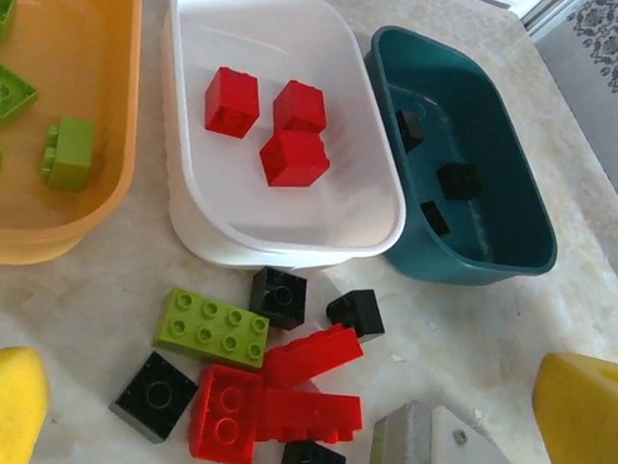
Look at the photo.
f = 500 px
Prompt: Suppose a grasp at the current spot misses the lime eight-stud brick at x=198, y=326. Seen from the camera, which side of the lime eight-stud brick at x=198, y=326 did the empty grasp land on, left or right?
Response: right

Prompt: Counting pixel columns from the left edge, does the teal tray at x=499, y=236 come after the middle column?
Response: yes

